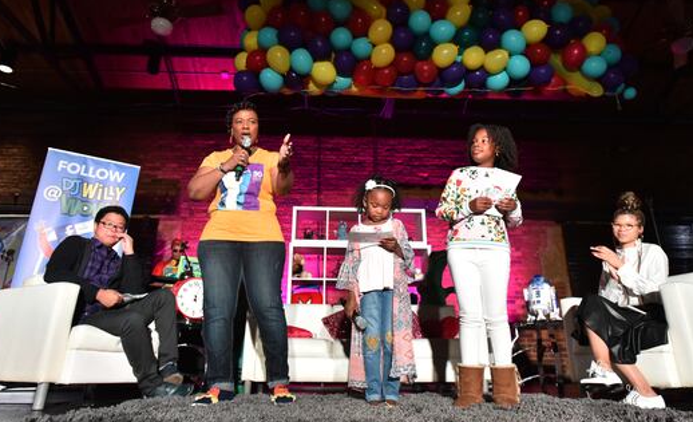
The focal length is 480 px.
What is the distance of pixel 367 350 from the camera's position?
8.12ft

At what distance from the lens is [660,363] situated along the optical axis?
2667 millimetres

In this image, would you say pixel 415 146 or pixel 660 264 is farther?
pixel 415 146

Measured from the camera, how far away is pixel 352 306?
2.59m

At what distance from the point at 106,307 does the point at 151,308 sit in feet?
0.93

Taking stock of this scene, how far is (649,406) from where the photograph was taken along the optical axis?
7.80ft

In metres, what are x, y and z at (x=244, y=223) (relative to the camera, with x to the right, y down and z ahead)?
(-0.49, 0.06, 2.29)

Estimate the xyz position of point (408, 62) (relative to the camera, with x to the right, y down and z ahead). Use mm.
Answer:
(542, -1296, 4166)

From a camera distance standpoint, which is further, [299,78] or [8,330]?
[299,78]

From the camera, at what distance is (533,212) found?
734 centimetres

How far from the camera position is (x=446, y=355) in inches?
134

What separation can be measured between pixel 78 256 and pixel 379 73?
2736 millimetres

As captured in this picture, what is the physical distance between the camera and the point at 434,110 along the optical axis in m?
7.45

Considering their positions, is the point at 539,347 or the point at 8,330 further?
the point at 539,347

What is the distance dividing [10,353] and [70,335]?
1.34 feet

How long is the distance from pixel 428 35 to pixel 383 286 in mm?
2555

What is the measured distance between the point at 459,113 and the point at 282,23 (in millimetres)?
3890

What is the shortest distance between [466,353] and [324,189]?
16.8 ft

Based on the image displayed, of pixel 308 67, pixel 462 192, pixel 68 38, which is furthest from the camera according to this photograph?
pixel 68 38

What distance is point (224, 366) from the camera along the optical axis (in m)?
2.22

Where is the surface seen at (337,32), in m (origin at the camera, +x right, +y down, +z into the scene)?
(-0.07, -1.53, 4.08)

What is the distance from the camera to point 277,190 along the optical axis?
7.99ft

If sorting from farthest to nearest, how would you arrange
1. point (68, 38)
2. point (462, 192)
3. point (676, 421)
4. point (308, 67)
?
point (68, 38) → point (308, 67) → point (462, 192) → point (676, 421)
